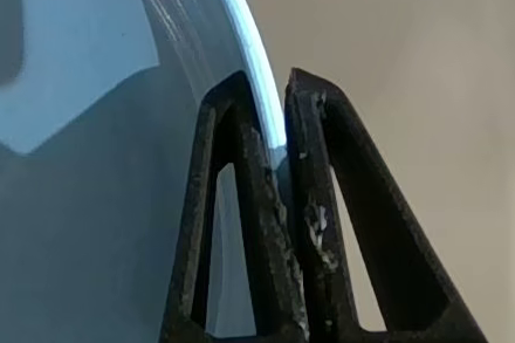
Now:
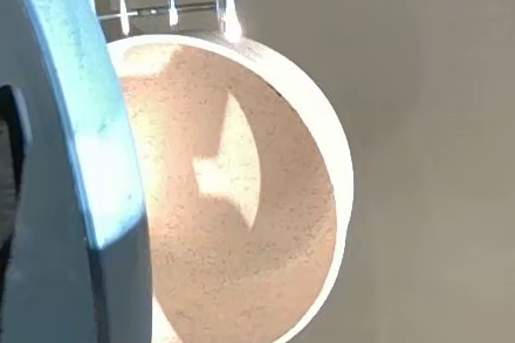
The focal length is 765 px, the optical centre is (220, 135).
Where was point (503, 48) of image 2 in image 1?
[351, 16]
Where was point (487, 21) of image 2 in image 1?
out of view
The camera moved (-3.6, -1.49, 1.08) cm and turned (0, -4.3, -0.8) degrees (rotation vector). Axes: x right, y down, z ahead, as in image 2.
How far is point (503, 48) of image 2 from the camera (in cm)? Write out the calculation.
Same point in image 1: (351, 16)
Lens distortion: small
Corrected for the turn = (351, 16) rotated by (0, 4.3, 0.8) degrees = (413, 16)
Shift in x = 413 − 503 = -90 px
Pixels from centre = 413 − 220 = 193 px
Depth = (focal length × move right − pixels from centre × move ahead) ÷ shift = (765 × (-3.6) − 193 × 1.08) ÷ (-90) = (-2754 − 208.44) ÷ (-90) = -2962.44 ÷ (-90) = 32.9 cm
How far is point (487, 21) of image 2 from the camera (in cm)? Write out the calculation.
Same point in image 1: out of view, so can't triangulate
Depth by eye ≈ 32.7 cm
